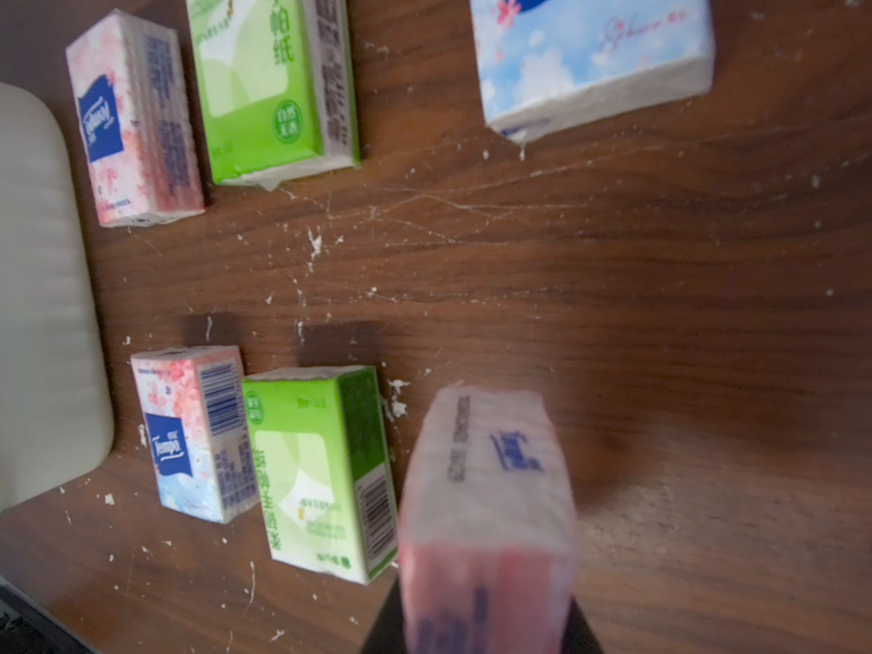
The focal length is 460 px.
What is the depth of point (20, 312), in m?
0.248
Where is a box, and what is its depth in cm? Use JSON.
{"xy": [312, 408], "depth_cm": 16.3}
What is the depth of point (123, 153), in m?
0.196
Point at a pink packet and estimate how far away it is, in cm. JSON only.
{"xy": [488, 516], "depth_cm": 6.6}
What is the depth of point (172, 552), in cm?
28.9
